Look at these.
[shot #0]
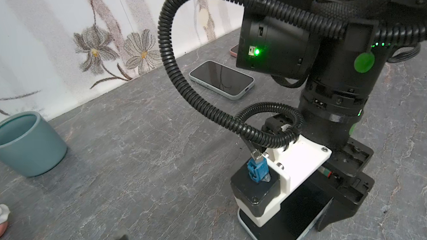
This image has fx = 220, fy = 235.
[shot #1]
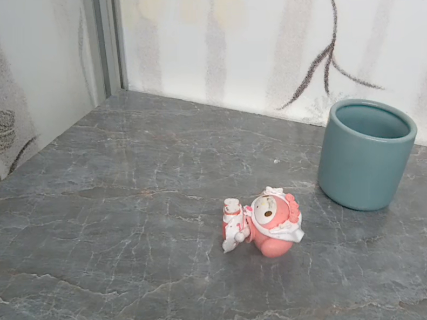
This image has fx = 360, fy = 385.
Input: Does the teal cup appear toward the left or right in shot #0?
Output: Left
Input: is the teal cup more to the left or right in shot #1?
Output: Right
